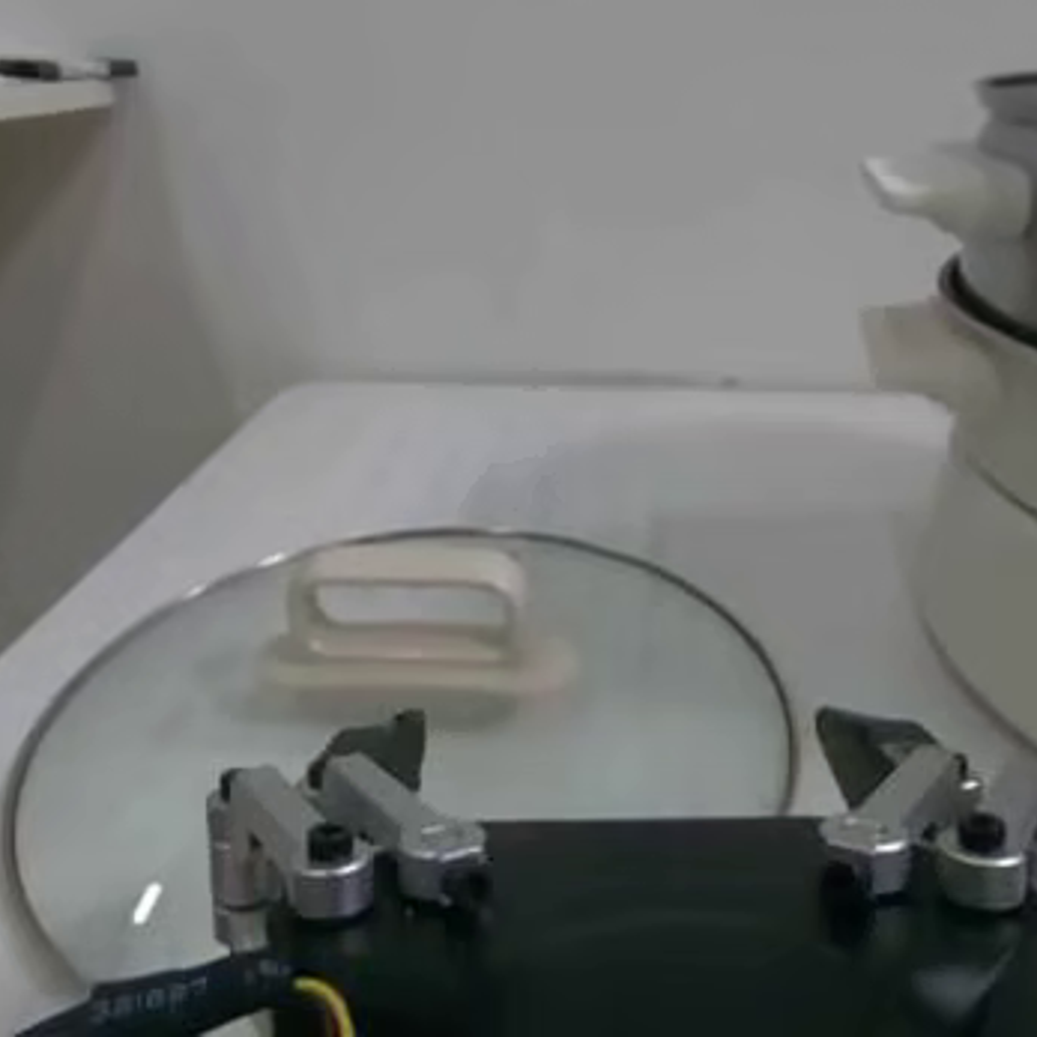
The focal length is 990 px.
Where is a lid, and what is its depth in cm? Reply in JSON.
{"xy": [542, 682], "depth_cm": 35.1}
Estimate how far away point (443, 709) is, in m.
0.382
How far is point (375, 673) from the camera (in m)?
0.359
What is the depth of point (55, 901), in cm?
30.0
